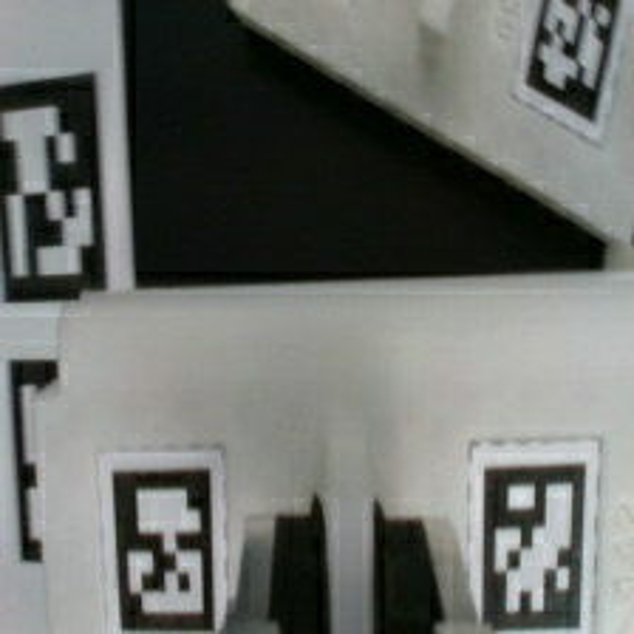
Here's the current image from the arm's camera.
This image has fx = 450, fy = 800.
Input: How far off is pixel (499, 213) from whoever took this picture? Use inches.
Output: 5.6 inches
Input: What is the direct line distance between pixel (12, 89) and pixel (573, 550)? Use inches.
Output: 8.3 inches
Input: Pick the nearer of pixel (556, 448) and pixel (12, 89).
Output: pixel (556, 448)
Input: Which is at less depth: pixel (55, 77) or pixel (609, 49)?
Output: pixel (609, 49)
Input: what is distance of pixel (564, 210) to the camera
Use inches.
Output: 5.1 inches
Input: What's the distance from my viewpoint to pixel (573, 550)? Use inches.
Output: 4.6 inches
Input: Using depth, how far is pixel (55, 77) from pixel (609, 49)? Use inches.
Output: 7.3 inches
